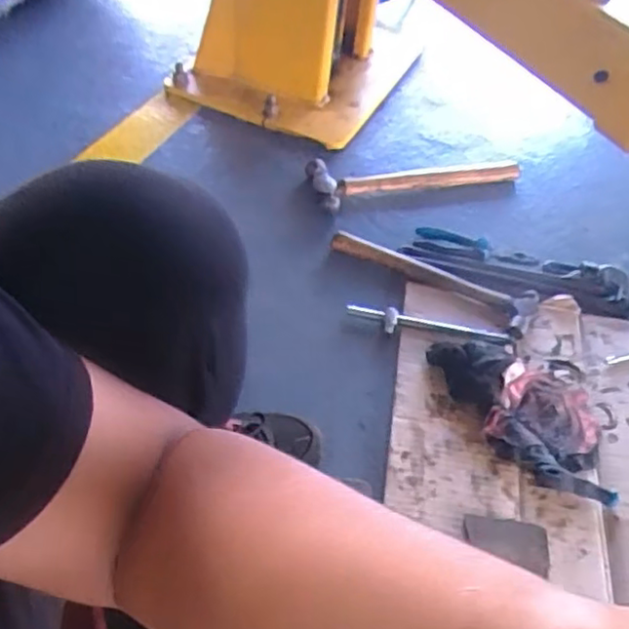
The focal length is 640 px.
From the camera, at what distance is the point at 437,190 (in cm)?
120.0

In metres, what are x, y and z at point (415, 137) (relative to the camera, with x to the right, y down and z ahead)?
(0.205, -0.356, 1.337)

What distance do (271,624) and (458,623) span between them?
0.073 meters

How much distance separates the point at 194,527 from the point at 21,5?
162.7 centimetres

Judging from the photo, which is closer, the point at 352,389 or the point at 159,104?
the point at 352,389

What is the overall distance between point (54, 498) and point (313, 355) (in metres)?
0.707

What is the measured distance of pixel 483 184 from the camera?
1208mm

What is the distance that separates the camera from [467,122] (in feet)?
4.504

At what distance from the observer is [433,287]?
1.015 m

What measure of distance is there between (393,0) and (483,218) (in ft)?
2.924

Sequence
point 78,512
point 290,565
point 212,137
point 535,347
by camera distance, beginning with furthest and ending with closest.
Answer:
point 212,137 → point 535,347 → point 78,512 → point 290,565

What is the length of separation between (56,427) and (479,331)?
77.7 centimetres

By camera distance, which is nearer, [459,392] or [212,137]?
[459,392]

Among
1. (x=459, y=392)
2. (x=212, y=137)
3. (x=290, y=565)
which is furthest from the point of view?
(x=212, y=137)

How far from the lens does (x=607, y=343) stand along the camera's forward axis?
971 millimetres

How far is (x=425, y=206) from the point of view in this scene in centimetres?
117.1

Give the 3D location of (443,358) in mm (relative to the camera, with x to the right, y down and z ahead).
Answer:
(179, 63, 900)

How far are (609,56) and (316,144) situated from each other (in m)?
0.626

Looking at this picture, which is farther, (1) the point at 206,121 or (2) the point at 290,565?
(1) the point at 206,121

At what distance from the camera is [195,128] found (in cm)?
129.6

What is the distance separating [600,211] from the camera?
1215 mm

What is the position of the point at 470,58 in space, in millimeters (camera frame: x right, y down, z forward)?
(342, -560, 1466)

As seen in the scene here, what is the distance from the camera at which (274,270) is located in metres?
1.069
